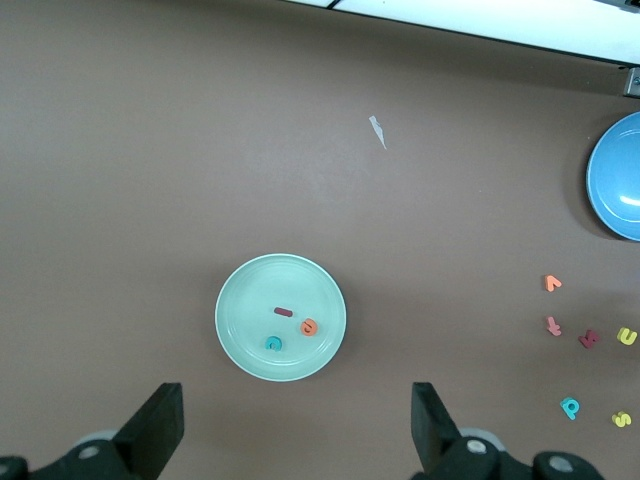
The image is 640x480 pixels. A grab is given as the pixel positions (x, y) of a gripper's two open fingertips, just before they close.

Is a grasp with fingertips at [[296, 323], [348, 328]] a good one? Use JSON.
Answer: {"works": true}

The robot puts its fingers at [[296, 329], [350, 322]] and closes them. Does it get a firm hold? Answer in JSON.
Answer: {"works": true}

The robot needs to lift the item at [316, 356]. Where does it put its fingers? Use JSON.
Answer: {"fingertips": [[299, 319], [346, 330]]}

